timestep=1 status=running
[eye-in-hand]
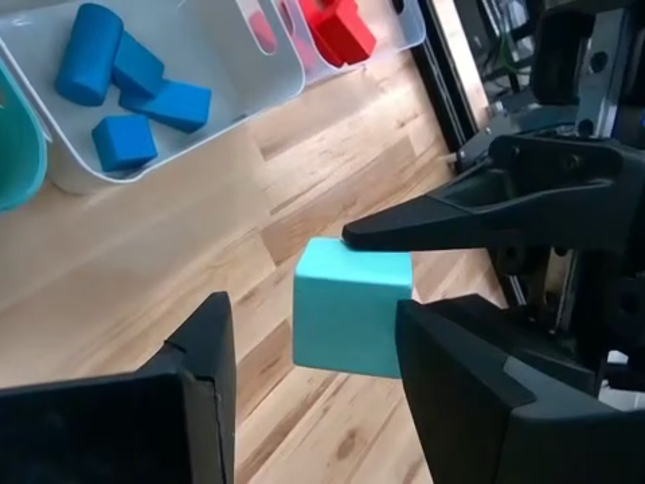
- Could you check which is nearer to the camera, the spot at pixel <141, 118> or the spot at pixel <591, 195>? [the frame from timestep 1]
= spot at pixel <591, 195>
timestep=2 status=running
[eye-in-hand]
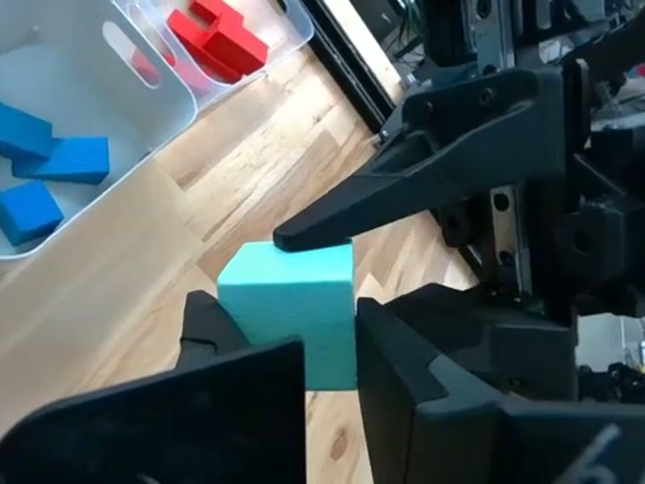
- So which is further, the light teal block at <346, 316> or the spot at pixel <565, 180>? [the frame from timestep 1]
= spot at pixel <565, 180>
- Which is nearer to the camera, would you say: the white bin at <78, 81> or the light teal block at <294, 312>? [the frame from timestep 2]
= light teal block
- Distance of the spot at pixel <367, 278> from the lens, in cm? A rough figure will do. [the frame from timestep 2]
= 56
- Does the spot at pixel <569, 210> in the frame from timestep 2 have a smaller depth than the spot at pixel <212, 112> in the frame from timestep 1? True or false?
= True.
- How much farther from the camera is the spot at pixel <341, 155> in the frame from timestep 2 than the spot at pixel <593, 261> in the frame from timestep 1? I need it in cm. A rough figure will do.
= 44
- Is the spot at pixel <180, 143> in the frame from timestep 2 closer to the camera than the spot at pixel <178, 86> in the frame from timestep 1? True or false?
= False.
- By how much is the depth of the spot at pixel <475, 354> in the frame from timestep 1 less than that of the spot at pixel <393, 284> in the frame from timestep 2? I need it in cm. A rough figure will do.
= 52
